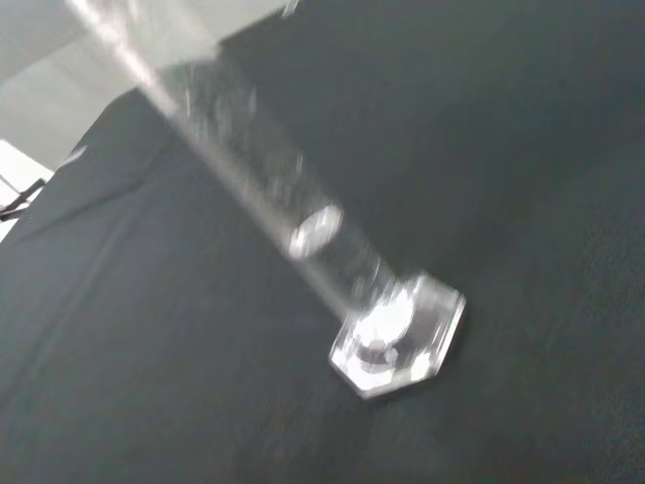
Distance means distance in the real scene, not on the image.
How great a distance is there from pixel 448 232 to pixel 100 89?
1.80m

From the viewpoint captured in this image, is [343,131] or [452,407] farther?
[343,131]

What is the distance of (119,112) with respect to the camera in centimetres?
86.0

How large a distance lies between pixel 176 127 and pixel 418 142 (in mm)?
367

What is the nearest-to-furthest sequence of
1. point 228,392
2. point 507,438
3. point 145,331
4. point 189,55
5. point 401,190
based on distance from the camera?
point 189,55 < point 507,438 < point 228,392 < point 401,190 < point 145,331

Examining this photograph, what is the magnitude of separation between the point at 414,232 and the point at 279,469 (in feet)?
0.45

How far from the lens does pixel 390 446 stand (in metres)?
0.23

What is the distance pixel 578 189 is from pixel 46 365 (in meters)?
0.36

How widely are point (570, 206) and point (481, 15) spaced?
0.827 feet

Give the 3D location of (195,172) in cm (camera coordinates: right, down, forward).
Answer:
(-11.7, -6.3, 55.3)

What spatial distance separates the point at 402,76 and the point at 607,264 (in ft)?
0.88

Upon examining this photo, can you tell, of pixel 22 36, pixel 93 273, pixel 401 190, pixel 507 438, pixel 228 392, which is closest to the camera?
pixel 507 438

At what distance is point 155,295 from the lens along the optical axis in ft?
1.39

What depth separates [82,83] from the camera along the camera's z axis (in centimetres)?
186.6

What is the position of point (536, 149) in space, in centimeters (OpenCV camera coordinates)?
(11.0, -4.8, 32.1)

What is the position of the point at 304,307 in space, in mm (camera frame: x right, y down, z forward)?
(-11, 34, 326)

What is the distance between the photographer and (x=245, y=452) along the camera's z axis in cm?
27.4

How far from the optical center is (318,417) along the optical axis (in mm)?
265

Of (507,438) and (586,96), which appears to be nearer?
(507,438)

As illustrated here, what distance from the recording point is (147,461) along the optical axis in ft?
1.00

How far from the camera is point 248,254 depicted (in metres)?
0.40

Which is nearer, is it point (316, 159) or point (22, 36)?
point (316, 159)

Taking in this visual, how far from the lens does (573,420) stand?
20.5 cm
